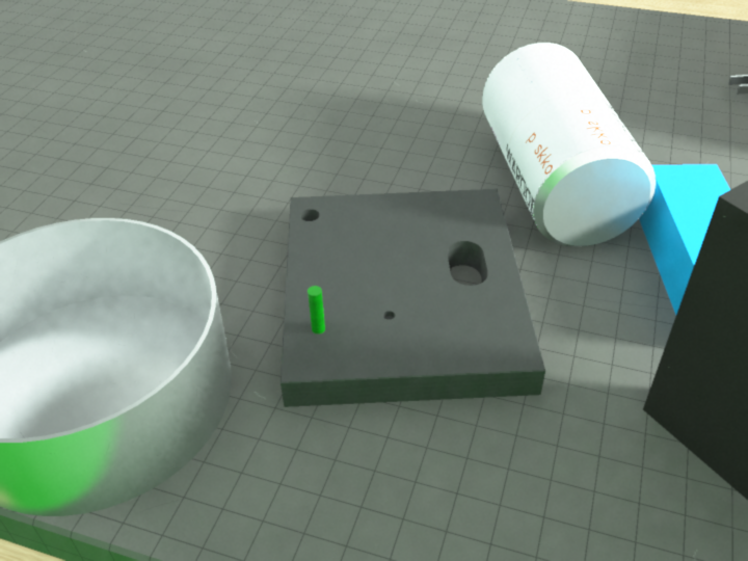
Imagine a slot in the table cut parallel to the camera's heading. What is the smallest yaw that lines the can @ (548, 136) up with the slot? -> 7°
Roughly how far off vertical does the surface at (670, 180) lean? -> 90°
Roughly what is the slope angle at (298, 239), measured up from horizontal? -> 0°
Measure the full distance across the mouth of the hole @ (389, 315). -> 0.2 inches
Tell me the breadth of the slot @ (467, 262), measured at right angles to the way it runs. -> 0.8 inches
